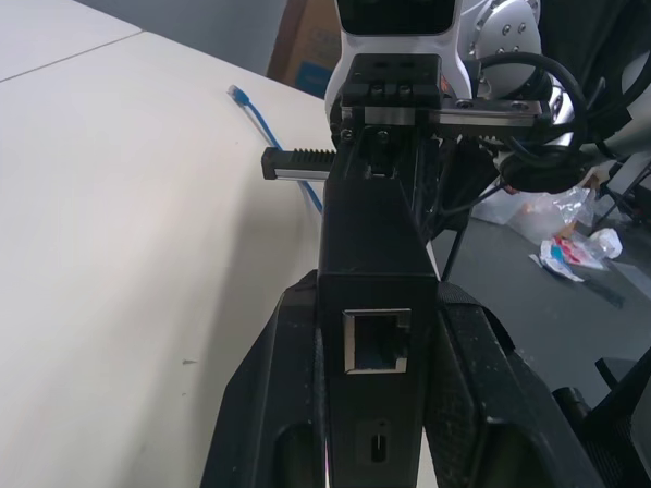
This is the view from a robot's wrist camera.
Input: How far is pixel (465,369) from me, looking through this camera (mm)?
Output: Around 63 millimetres.
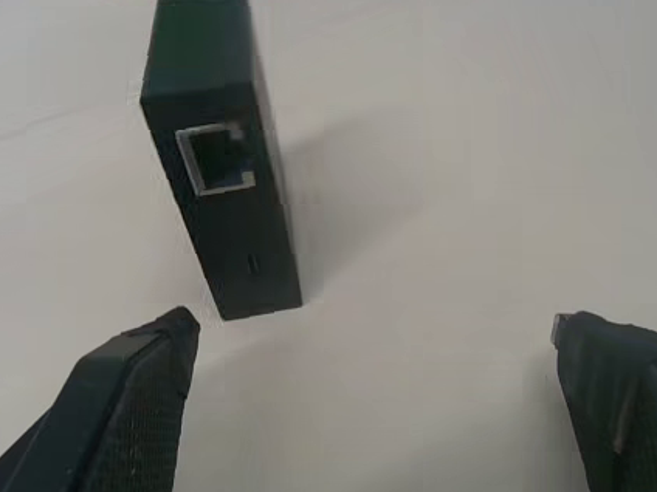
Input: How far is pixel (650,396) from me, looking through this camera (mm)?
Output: Around 70 millimetres.
